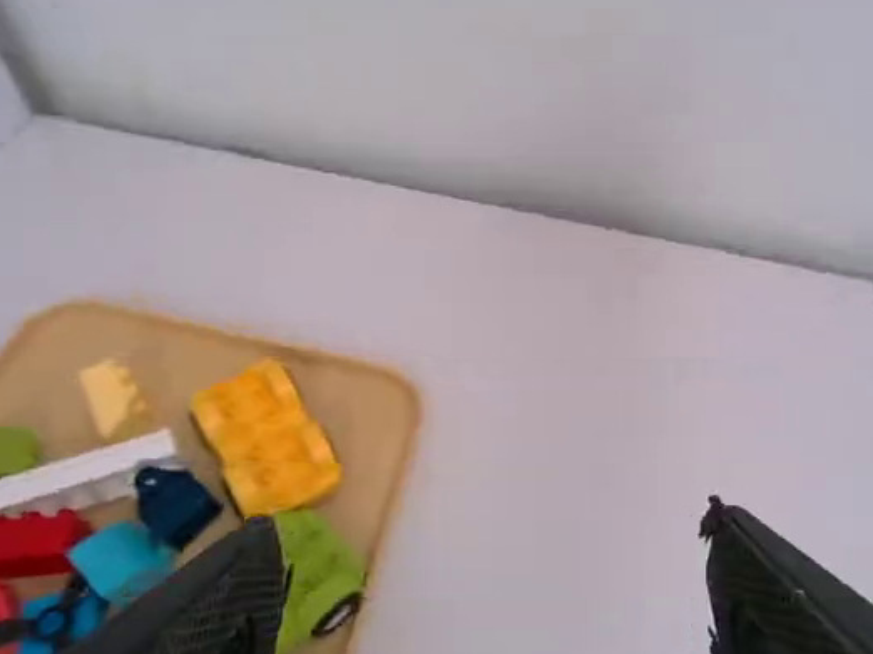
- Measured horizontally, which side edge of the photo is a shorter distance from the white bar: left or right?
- left
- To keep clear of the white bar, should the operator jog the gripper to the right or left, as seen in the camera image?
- right
